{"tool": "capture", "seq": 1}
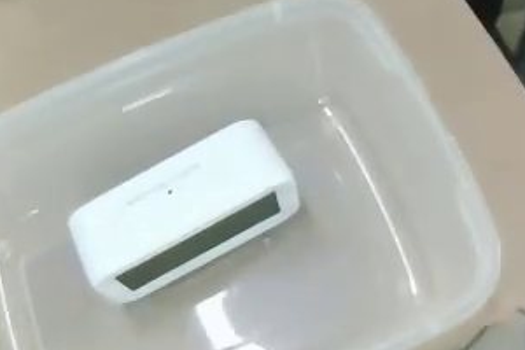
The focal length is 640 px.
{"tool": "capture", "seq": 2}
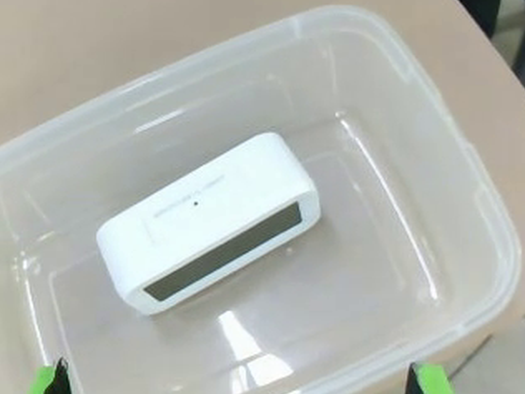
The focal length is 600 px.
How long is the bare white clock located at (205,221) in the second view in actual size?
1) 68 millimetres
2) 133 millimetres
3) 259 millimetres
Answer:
2
